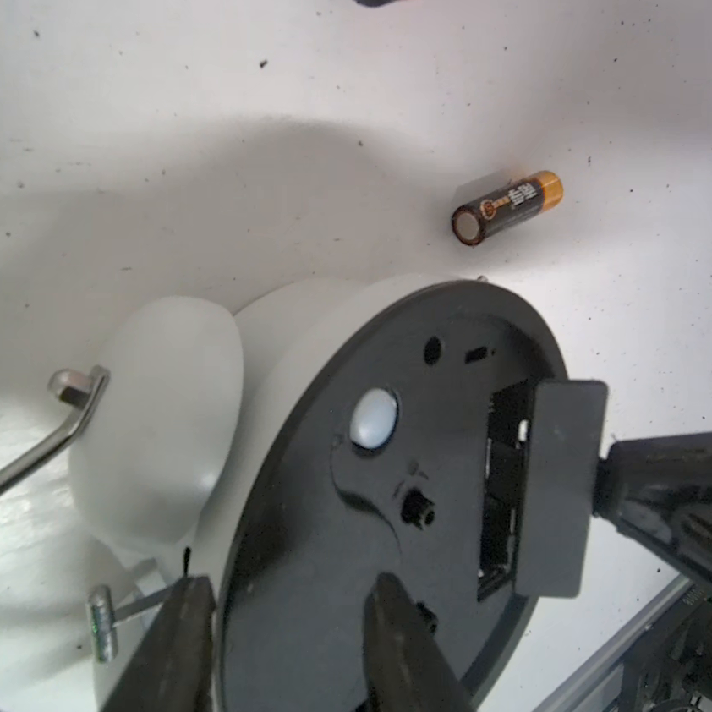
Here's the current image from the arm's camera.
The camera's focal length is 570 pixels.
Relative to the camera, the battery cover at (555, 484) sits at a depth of 14.0 centimetres.
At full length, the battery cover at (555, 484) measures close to 5.4 centimetres.
